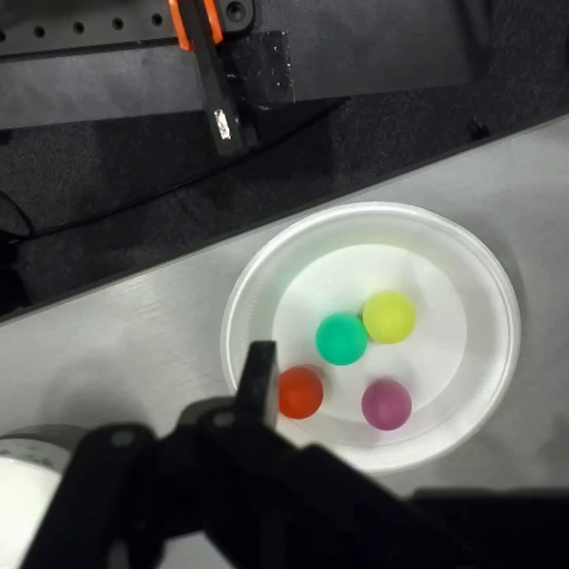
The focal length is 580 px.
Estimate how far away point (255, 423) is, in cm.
11.5
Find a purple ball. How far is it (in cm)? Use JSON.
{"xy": [388, 397], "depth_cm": 43.9}
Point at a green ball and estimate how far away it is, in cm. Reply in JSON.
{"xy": [342, 341], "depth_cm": 42.9}
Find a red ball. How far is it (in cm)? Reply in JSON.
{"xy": [300, 386], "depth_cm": 44.0}
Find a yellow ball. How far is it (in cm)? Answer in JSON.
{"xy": [388, 313], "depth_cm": 42.4}
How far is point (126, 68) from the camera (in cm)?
39.2
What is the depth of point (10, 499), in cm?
48.1
